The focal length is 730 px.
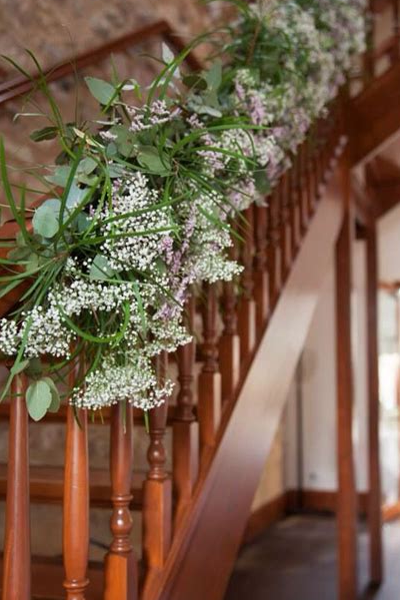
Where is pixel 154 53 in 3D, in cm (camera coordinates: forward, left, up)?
(426, 27, 144)

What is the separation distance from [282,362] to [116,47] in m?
1.80

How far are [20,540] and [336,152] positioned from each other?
271cm

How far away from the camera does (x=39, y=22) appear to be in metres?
3.29

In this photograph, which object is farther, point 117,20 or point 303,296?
point 117,20

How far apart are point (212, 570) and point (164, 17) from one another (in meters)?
3.80

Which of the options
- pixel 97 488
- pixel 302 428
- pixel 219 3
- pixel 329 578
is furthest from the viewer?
pixel 302 428

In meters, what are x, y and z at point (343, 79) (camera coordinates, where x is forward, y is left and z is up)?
(2.74, -0.54, 0.83)

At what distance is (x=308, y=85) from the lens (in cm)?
213

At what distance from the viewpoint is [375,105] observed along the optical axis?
3741mm

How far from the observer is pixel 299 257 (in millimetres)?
2733

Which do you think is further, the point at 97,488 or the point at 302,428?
the point at 302,428

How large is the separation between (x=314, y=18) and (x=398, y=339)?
15.0ft

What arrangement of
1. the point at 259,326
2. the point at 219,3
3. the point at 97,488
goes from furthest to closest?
the point at 219,3
the point at 259,326
the point at 97,488

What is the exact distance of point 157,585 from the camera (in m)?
1.50

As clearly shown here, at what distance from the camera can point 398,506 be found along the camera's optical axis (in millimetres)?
6506

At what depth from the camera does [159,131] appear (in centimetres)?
133

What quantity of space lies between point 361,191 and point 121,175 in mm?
3553

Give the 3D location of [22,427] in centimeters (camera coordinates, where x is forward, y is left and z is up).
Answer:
(116, 28, -20)

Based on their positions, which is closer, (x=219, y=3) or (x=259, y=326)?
(x=259, y=326)

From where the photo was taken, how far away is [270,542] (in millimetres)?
5561

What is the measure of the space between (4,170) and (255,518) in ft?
17.1

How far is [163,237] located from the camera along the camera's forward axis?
1.16 meters
